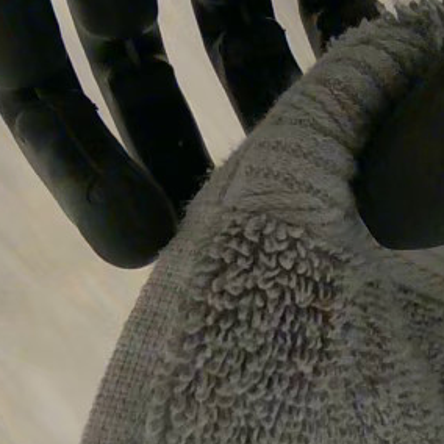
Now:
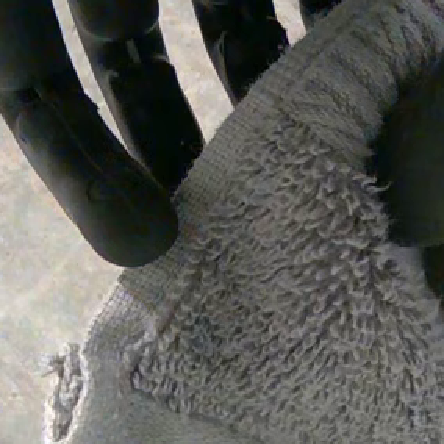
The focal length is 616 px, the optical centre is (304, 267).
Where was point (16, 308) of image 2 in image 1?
[47, 404]
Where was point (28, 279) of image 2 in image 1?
[67, 378]
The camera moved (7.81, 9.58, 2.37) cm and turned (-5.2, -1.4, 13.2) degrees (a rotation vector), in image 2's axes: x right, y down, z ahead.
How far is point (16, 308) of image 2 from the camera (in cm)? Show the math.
Match in image 1: (47, 404)
Lens distortion: small
Without the rotation = (47, 404) rotated by (5.2, 1.4, -13.2) degrees = (100, 397)
Shift in y = 397 − 308 = 89 px
Pixels from centre = 397 − 267 = 130 px
Depth = (focal length × move down − pixels from centre × move ahead) / shift = (616 × 9.58 − 130 × 2.37) / 89 = (5901.28 − 308.1) / 89 = 5593.18 / 89 = 62.8 cm
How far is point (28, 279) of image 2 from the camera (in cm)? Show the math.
Match in image 1: (67, 378)
Lens distortion: small
Without the rotation = (67, 378) rotated by (5.2, 1.4, -13.2) degrees = (112, 369)
Shift in y = 369 − 279 = 90 px
Pixels from centre = 369 − 267 = 102 px
Depth = (focal length × move down − pixels from centre × move ahead) / shift = (616 × 9.58 − 102 × 2.37) / 90 = (5901.28 − 241.74) / 90 = 5659.54 / 90 = 62.9 cm
